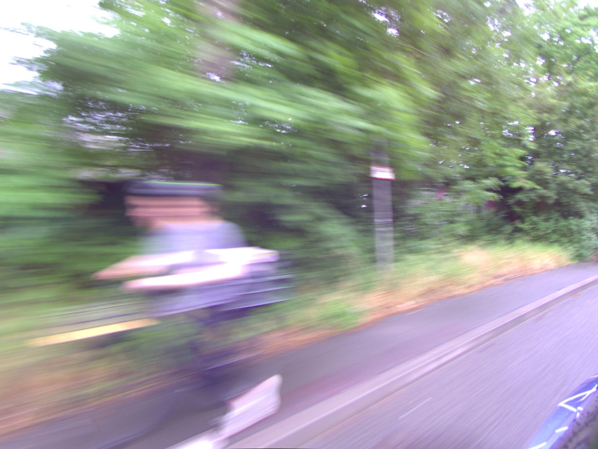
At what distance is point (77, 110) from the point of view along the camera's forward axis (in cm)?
390

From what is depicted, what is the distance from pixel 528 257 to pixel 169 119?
10.5m

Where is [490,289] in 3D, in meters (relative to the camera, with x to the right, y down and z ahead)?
(3.79, 1.23, 7.70)

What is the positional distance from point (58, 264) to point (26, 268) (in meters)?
0.35

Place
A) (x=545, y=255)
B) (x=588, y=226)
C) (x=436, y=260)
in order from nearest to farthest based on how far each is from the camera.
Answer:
(x=436, y=260) → (x=545, y=255) → (x=588, y=226)

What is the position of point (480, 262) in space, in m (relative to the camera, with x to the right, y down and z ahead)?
(4.21, 0.86, 8.99)

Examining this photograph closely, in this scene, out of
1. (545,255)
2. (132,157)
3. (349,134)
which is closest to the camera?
(132,157)

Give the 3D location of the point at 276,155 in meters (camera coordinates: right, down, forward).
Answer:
(-0.34, -0.97, 5.39)

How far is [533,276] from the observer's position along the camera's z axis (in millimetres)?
9562

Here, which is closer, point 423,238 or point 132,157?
point 132,157

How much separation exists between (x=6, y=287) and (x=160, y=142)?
225 cm

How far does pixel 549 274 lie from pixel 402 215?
12.9 feet

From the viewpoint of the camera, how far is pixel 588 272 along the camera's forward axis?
10038 millimetres

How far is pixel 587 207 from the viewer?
45.1 ft

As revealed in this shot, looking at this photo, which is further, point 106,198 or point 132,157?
point 106,198

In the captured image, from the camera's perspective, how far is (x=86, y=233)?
18.7ft

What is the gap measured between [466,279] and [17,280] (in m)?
7.50

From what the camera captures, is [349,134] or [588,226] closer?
[349,134]

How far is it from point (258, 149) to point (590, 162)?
13.9 meters

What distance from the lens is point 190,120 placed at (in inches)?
132

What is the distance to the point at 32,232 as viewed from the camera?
13.1ft

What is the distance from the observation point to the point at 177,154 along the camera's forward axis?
15.0 ft

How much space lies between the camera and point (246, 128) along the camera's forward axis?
3413 millimetres
